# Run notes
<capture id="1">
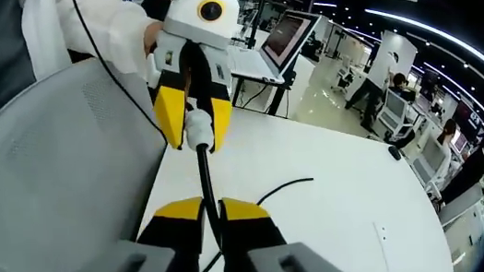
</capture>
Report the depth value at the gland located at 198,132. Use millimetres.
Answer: 133
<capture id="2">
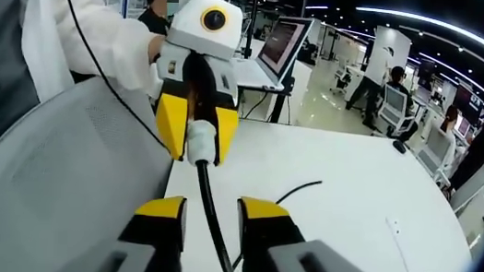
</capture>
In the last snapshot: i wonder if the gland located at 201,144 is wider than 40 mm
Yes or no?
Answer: no
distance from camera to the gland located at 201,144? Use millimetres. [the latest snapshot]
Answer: 136
